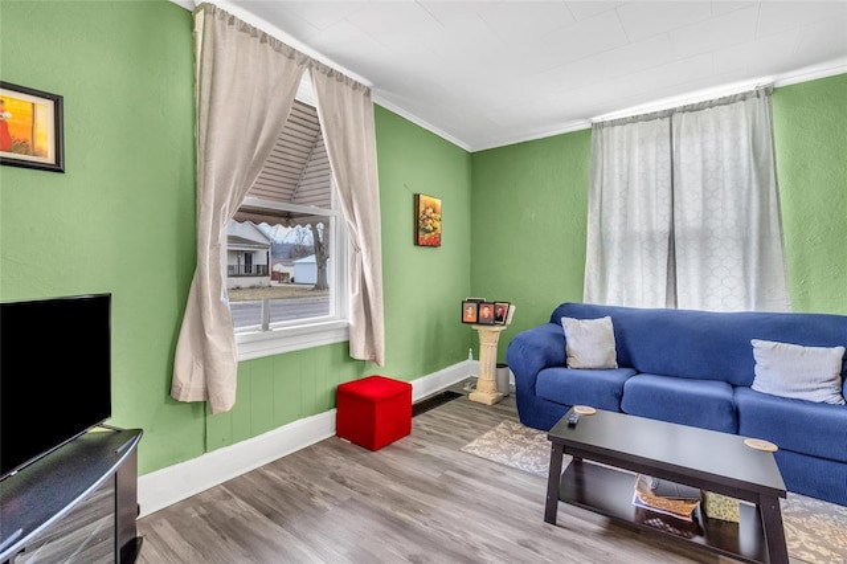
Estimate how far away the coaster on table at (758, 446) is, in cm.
179.7
